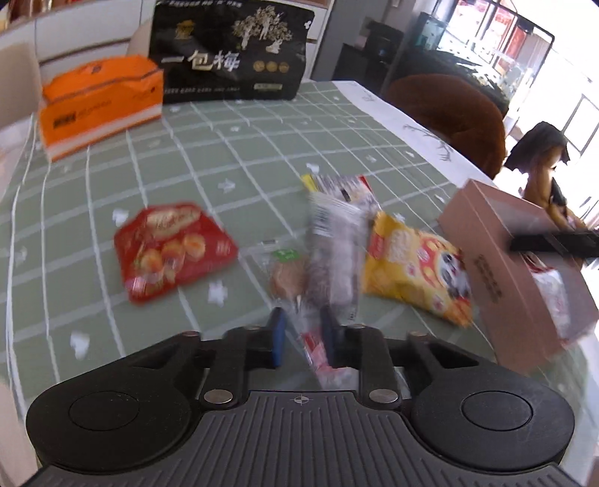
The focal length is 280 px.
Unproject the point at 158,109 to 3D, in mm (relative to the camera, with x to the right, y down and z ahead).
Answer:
(-175, -170, 284)

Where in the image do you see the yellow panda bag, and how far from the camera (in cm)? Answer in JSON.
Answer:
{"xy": [416, 268], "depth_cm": 20.7}

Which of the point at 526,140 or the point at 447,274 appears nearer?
the point at 447,274

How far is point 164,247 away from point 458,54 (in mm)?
2484

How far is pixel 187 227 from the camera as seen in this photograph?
0.610 feet

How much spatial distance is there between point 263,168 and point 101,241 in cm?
17.0

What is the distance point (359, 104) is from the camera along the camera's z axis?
48.8 cm

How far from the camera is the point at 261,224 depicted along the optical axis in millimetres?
226

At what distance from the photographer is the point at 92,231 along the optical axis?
0.576 feet

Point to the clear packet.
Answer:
(335, 259)

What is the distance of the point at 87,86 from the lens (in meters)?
0.19

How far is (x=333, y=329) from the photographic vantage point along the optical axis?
4.18 inches

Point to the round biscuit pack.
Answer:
[288, 275]

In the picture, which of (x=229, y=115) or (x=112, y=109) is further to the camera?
(x=229, y=115)

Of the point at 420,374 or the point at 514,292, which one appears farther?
the point at 514,292

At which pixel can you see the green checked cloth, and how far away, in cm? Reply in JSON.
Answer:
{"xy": [262, 150], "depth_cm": 29.6}

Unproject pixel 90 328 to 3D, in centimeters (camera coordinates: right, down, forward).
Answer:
(-13.1, 5.1, 13.4)

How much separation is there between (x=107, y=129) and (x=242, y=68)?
0.688 feet

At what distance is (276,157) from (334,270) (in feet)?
0.61

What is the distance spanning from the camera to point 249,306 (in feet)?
0.58

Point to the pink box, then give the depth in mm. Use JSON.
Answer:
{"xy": [513, 270], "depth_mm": 195}

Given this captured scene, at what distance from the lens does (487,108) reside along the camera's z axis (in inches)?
29.30

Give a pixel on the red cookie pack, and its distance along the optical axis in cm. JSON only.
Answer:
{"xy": [172, 249], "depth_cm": 17.2}
